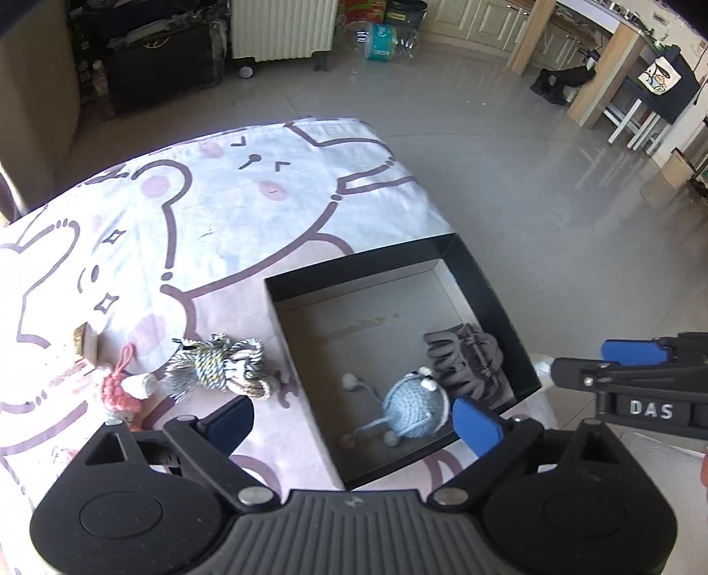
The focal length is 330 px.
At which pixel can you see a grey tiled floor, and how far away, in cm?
[553,185], 82.9 cm

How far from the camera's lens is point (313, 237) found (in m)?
0.370

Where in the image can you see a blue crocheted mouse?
(413, 404)

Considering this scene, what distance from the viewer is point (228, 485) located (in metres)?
0.063

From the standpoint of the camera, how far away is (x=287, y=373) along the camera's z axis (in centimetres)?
30.0

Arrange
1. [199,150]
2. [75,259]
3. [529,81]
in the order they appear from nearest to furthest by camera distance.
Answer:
[75,259], [199,150], [529,81]

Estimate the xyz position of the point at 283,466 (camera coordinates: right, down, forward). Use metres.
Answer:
(-0.060, 0.125, 0.265)

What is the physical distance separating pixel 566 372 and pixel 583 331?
0.574m

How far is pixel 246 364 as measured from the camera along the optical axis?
0.866 ft

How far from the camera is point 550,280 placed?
645 millimetres

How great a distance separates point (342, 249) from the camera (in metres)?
0.369

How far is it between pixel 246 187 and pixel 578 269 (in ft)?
2.515

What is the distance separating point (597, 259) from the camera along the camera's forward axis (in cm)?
72.1

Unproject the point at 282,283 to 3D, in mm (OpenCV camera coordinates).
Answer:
(-59, -34, 276)

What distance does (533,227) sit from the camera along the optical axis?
71.1 centimetres

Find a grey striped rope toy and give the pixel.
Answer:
(217, 366)

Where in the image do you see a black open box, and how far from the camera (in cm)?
[483,285], 30.1 cm

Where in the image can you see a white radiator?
(283,26)

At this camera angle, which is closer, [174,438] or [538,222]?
[174,438]

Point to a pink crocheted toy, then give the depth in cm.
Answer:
[119, 391], 22.6 cm

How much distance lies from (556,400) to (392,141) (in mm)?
721

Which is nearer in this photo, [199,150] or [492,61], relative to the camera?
[199,150]

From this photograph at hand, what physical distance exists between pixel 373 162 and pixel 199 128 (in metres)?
0.581
